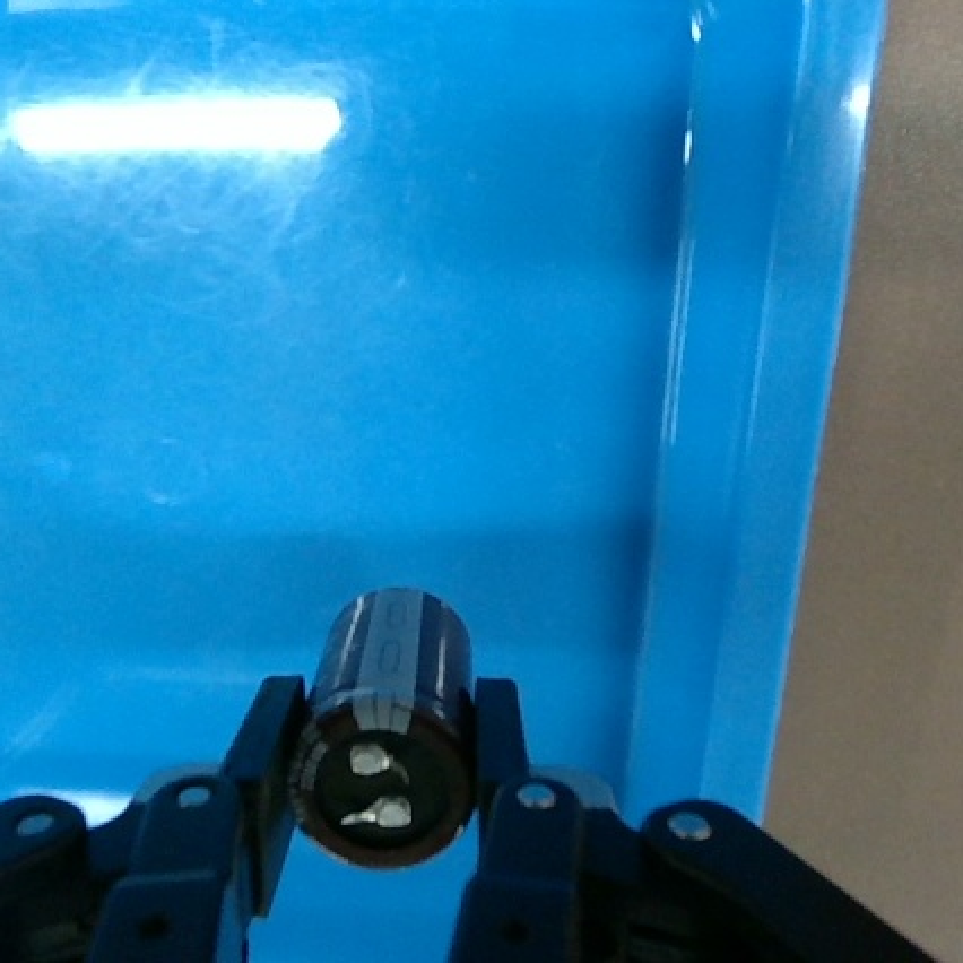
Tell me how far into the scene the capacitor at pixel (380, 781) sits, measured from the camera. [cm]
13.7 cm.

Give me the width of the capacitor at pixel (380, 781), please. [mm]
26 mm.

